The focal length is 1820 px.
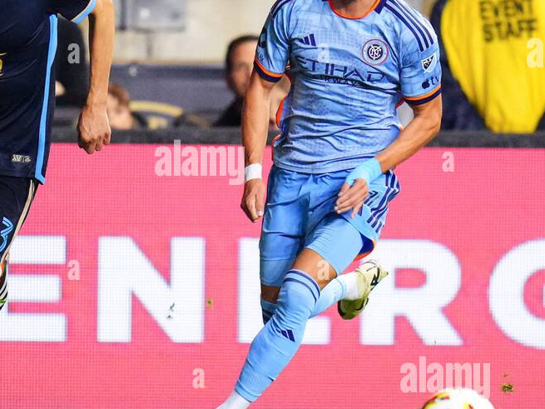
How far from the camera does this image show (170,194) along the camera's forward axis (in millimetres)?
9962

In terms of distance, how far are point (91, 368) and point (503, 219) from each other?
7.91ft

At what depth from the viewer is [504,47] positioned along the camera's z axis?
10325 millimetres

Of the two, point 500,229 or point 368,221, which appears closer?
point 368,221

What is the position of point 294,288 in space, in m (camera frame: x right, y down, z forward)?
(0.09, 0.34, 7.47)

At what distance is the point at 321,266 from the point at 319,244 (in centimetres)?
11

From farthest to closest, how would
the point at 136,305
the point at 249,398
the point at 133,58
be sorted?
the point at 133,58
the point at 136,305
the point at 249,398

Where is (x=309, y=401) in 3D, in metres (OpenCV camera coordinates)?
(0.21, 1.08, 10.00)

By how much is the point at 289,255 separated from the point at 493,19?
2.96m

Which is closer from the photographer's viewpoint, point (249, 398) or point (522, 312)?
point (249, 398)

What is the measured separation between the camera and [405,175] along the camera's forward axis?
10.0m

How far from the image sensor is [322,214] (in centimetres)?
781

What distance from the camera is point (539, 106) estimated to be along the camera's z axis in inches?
412

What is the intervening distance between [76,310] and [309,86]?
2594 millimetres

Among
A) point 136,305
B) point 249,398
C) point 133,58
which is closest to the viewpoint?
point 249,398

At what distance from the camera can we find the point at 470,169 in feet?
33.1

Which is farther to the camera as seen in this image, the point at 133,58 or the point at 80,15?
the point at 133,58

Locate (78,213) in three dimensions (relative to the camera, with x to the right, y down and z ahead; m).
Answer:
(-1.06, 0.05, 9.93)

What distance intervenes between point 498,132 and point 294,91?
8.22 feet

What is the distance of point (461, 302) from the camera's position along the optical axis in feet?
32.7

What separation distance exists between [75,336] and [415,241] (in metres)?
1.93

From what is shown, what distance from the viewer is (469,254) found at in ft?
33.0

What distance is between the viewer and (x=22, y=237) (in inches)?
389
